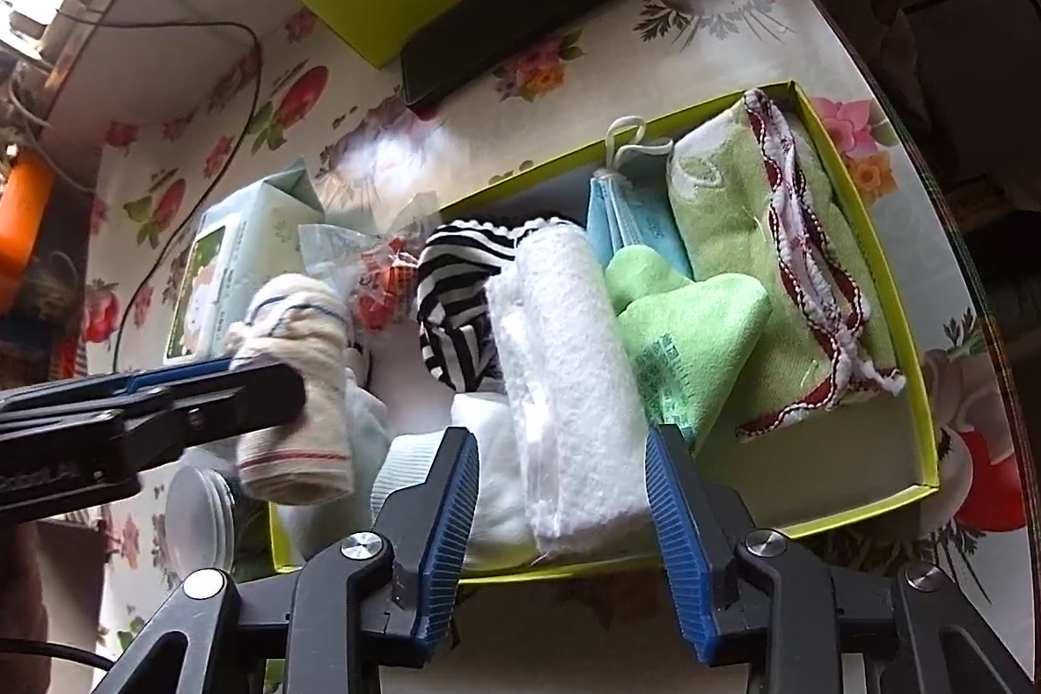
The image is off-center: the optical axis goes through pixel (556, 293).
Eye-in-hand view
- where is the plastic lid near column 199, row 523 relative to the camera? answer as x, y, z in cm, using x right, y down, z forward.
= (-18.9, 11.7, 22.2)
